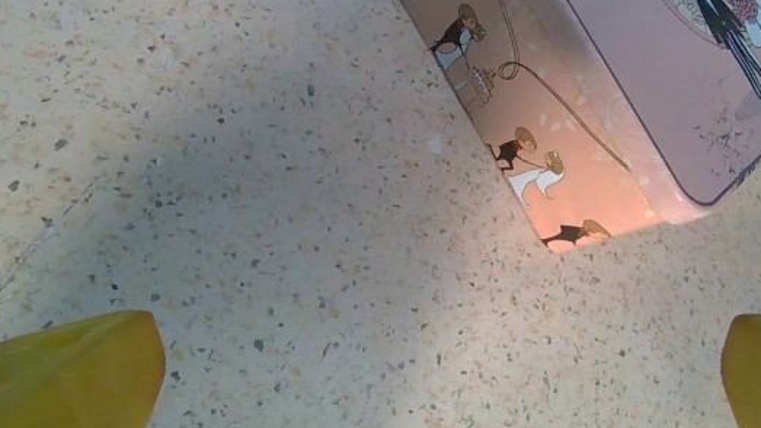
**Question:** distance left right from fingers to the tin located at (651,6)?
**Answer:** 9.1 centimeters right

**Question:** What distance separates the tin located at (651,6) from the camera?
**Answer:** 24.7 centimeters

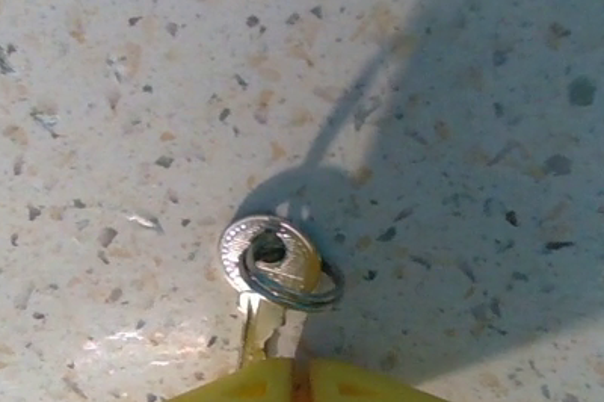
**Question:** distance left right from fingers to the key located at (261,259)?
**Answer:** 0.6 centimeters left

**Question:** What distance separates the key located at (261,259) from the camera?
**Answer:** 8.9 centimeters

